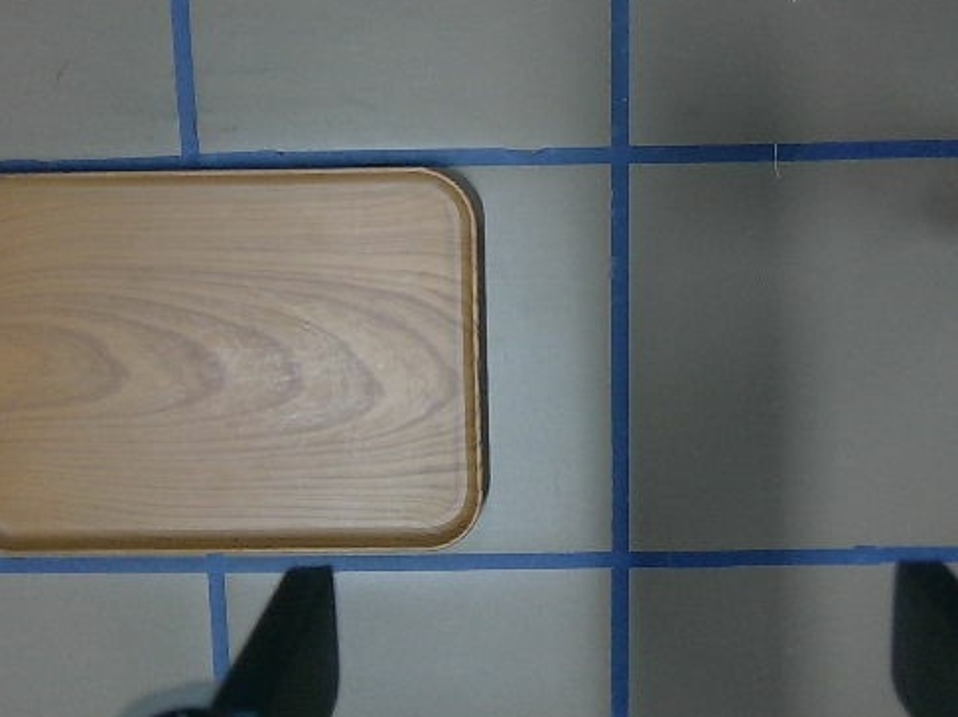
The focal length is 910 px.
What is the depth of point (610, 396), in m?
0.53
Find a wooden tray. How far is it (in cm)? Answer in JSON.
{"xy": [198, 361], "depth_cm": 52.8}
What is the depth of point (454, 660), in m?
0.55
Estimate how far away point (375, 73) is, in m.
0.51
